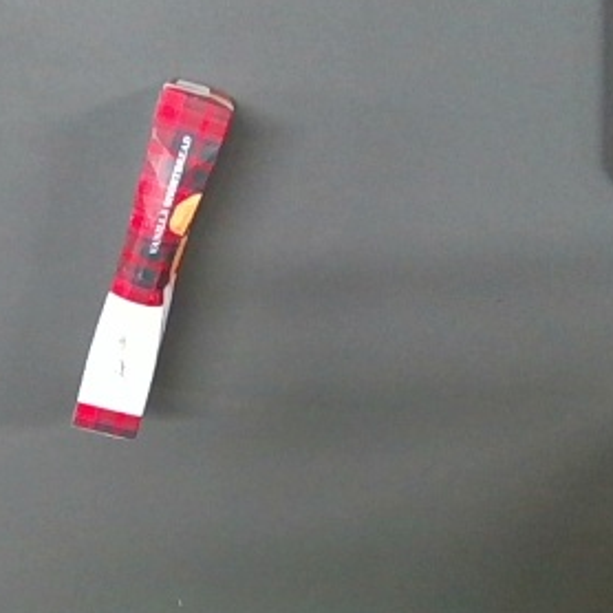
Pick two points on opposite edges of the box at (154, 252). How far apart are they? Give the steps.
Physical size ≈ 22.6 cm
Edges: (105, 432), (201, 86)
Size in the image = sqrt((201 - 105)^2 + (432 - 86)^2) = 359 px
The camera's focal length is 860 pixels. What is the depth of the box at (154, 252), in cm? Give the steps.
Distance = focal length * physical size / size in the image = 860 * 22.6 / 359 = 54.1 cm
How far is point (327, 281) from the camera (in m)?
0.607
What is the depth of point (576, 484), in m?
0.673
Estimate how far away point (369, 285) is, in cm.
60.9
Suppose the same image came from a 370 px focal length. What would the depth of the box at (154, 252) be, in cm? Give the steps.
Distance = focal length * physical size / size in the image = 370 * 22.6 / 359 = 23.3 cm
